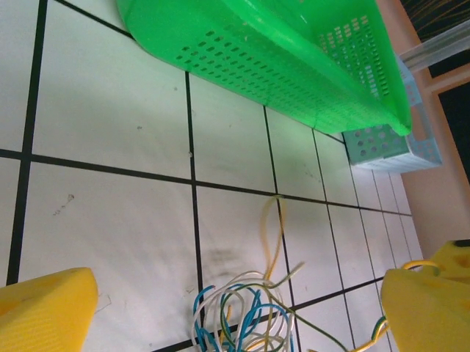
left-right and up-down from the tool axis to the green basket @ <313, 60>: right 0.045 metres; up 0.058 metres
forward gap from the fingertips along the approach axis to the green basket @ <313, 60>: 0.115 metres
